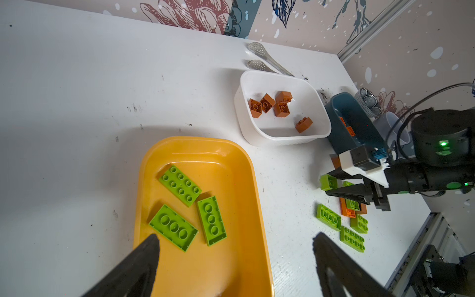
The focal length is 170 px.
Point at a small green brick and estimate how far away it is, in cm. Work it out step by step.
Pixel: (170, 225)
Opposite edges: (156, 214), (192, 241)
Span in pixels = √((192 - 156)² + (241 - 214)²) = 45 px
Real span ≈ 6.3 cm
Distance = focal length × real span / span in pixels = 170 × 6.3 / 45 = 23.8 cm
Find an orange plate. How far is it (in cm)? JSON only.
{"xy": [226, 268], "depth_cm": 25.9}
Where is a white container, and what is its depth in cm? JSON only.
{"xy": [263, 134], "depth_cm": 31.3}
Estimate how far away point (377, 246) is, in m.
0.426
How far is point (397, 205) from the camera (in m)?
0.533
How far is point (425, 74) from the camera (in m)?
0.609
